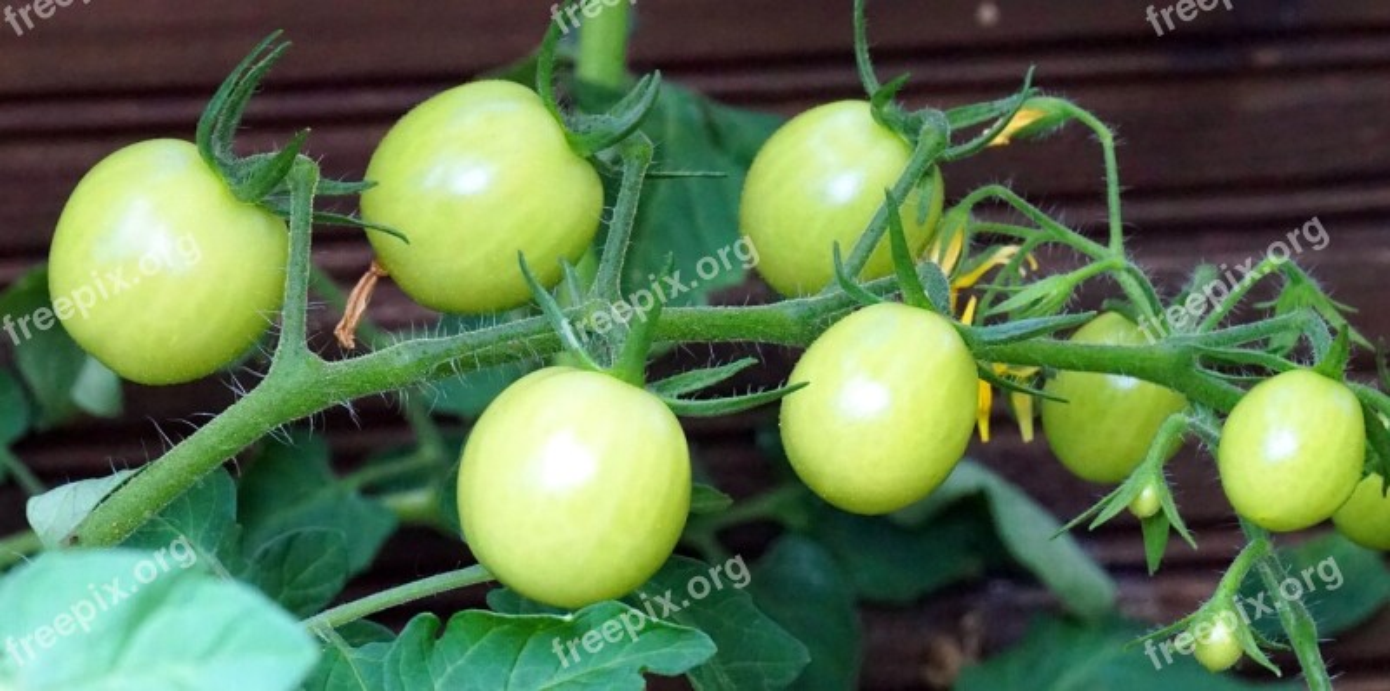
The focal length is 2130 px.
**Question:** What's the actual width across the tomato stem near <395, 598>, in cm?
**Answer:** roughly 0.2 cm

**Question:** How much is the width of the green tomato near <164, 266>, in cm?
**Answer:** Somewhere near 2.3 cm.

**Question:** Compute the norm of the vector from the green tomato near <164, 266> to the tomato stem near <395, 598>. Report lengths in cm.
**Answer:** Just about 4.0 cm.

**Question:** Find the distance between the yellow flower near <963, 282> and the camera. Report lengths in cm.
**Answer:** Maybe 23.4 cm.

